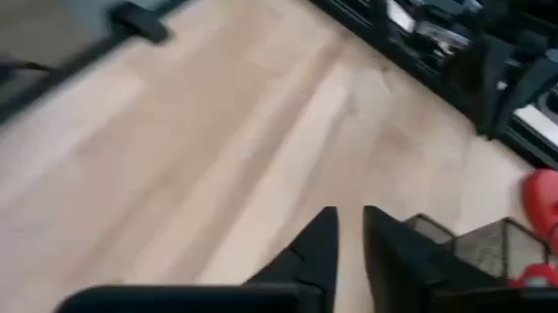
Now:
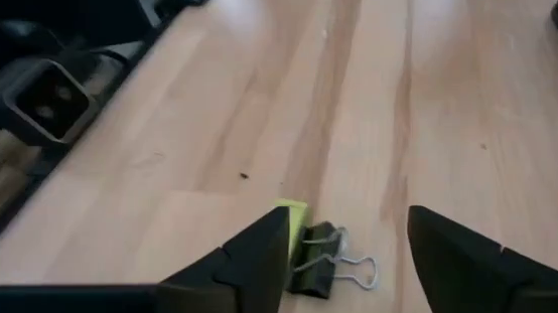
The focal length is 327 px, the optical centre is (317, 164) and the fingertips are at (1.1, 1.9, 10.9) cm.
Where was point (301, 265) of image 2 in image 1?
out of view
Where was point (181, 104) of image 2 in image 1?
[86, 171]
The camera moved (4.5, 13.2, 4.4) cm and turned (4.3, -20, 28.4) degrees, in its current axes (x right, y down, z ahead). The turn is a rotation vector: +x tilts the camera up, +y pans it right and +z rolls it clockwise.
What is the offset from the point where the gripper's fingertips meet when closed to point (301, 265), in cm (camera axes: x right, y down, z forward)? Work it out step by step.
Same point in image 1: out of view, so can't triangulate
Depth by eye ~ 15.4 cm
Right of the camera = (x - centre x) * depth / focal length = (301 - 317) * 15.4 / 327 = -0.8 cm
Down from the camera = (y - centre y) * depth / focal length = (265 - 164) * 15.4 / 327 = 4.8 cm
From the fingertips = (right, down, depth) - fingertips = (-0.8, 4.8, 15.4) - (1.1, 1.9, 10.9) = (-1.9, 2.9, 4.5) cm
If I closed now, would that point be between the fingertips? no
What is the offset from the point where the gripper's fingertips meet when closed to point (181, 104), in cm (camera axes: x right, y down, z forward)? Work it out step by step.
Same point in image 1: (86, 171)
Lens distortion: small
Without the rotation = (86, 171) rotated by (-4.3, 20, -28.4) degrees = (253, 261)
Shift in y = 261 - 104 = 157 px
Pixels from centre = 261 - 164 = 97 px
Depth = (focal length * move down - pixels from centre * move ahead) / shift = (327 * 13.2 - 97 * 4.4) / 157 = (4316.4 - 426.8) / 157 = 3889.6 / 157 = 24.8 cm
Right of the camera = (x - centre x) * depth / focal length = (181 - 317) * 24.8 / 327 = -10.3 cm
Down from the camera = (y - centre y) * depth / focal length = (104 - 164) * 24.8 / 327 = -4.6 cm
From the fingertips = (right, down, depth) - fingertips = (-10.3, -4.6, 24.8) - (1.1, 1.9, 10.9) = (-11.4, -6.5, 13.9) cm
If I closed now, would that point be between the fingertips? no
